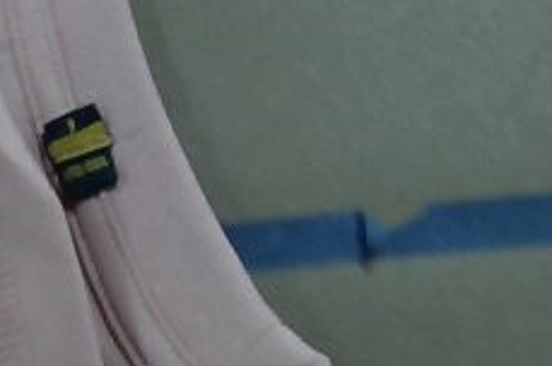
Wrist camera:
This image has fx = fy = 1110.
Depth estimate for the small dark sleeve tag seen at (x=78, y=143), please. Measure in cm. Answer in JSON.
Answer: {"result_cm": 21.5}
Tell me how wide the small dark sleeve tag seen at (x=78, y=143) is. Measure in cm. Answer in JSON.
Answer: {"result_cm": 1.2}
